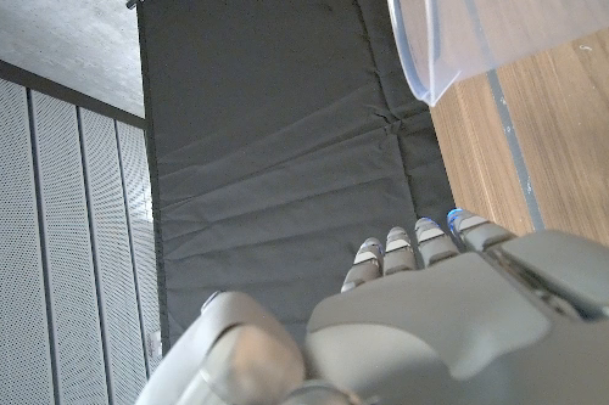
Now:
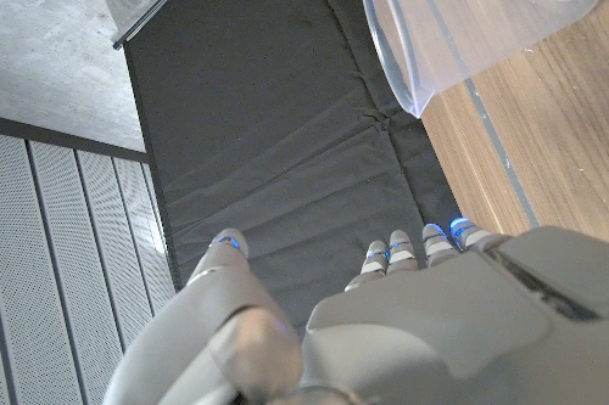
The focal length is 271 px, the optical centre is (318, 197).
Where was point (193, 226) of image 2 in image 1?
[182, 203]
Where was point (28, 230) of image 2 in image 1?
[18, 181]
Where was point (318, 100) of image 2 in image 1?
[328, 91]
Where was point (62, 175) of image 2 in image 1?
[61, 131]
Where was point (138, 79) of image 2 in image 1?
[147, 44]
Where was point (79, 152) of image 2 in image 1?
[82, 110]
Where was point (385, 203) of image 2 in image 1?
[384, 211]
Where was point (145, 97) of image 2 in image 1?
[152, 63]
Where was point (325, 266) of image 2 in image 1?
[313, 267]
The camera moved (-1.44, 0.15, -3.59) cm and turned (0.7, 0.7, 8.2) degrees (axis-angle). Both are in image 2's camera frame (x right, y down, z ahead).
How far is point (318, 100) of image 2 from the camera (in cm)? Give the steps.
Match in image 1: (328, 91)
Lens distortion: small, but non-square pixels can throw off triangulation
Depth by eye ≈ 62.4 cm
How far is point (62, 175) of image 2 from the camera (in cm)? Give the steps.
Match in image 1: (61, 131)
Lens distortion: small
Without the rotation = (61, 131) rotated by (-0.7, -0.7, -8.2) degrees = (49, 172)
Parallax in x = 49 − 62 = -13 px
Pixels from centre = 49 − 318 = -269 px
Depth = (focal length × move right − pixels from centre × move ahead) / parallax = (271 × (-1.44) − (-269) × (-3.59)) / (-13) = (-390.24 − 965.71) / (-13) = -1355.95 / (-13) = 104.3 cm
